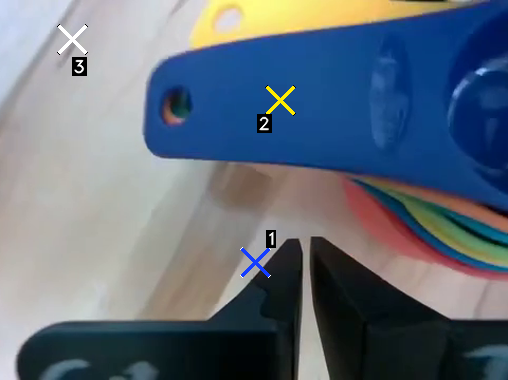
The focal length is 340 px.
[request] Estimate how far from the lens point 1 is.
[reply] 14.5cm
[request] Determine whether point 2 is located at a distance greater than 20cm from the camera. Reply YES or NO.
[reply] NO
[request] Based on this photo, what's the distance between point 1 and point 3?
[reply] 13.5cm
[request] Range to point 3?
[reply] 16.5cm
